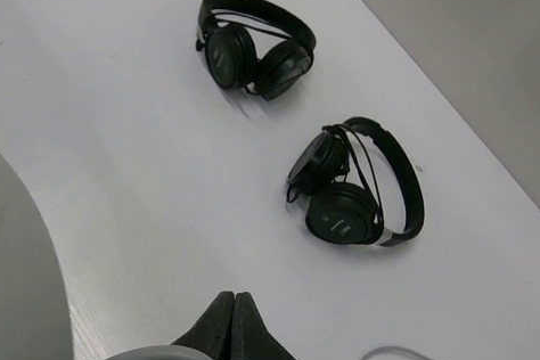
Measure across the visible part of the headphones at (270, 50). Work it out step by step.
Physical size ≈ 13.5 cm
Edges: (198, 31), (312, 61)
Size in the image = sqrt((312 - 198)^2 + (61 - 31)^2) = 118 px
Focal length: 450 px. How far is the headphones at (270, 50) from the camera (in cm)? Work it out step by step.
Depth = focal length * physical size / size in the image = 450 * 13.5 / 118 = 51.5 cm
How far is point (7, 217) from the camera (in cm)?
10.2
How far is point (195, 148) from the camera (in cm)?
47.9
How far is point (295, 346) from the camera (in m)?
0.42
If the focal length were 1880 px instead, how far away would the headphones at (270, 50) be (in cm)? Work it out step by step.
Depth = focal length * physical size / size in the image = 1880 * 13.5 / 118 = 215.1 cm
